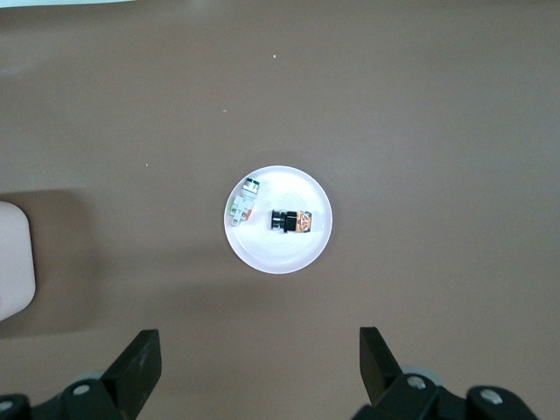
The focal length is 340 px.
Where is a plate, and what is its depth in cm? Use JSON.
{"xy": [271, 251], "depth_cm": 59.5}
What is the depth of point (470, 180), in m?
0.588
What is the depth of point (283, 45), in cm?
58.8
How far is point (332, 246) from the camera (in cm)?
59.5
